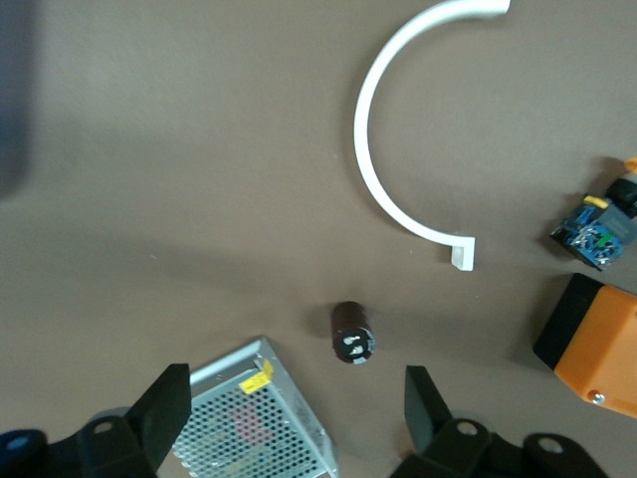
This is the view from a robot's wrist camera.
How do I reposition the tool tip sideways and up or down so it's aimed at the silver box at <260, 430>? A rough figure will do. Don't use digits.
left by one inch / down by four inches
What forward distance along the gripper's pointing direction separates the fingertips from the capacitor at <352, 338>? A rough figure will do. Don't use digits.
four inches
In the direction the gripper is pointing, how far off is the silver box at <260, 430>? A rough figure will do. Don't use digits.
five inches
Before grasping the capacitor at <352, 338>, does the gripper need to go left?
no
